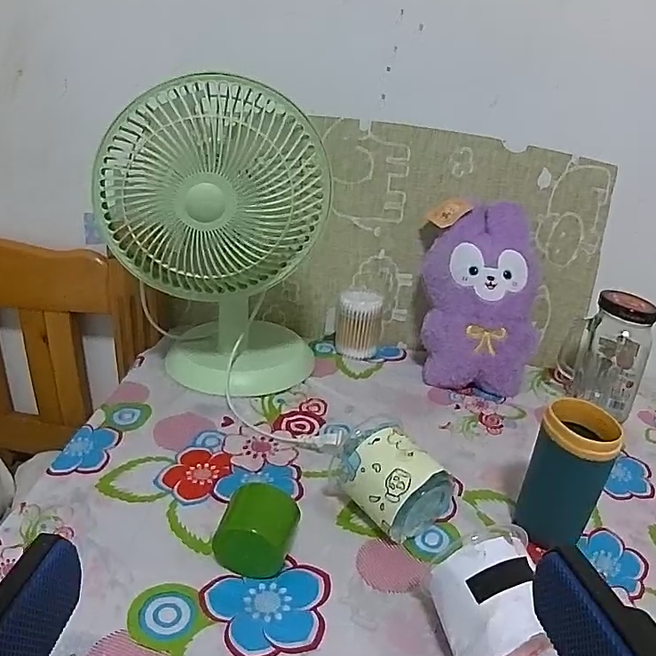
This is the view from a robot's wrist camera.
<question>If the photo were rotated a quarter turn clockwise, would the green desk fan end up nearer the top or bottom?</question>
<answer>top</answer>
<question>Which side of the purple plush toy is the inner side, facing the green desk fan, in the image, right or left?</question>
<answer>left</answer>
